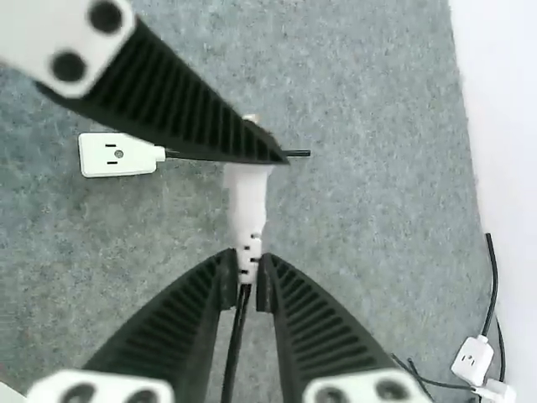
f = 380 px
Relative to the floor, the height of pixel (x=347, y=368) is 24.2cm.
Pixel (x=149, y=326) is 21.3cm above the floor.
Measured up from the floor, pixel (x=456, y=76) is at 0.0cm.
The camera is 30.7cm above the floor.
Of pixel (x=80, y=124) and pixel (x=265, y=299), pixel (x=80, y=124) is lower.
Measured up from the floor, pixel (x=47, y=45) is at 23.2cm.
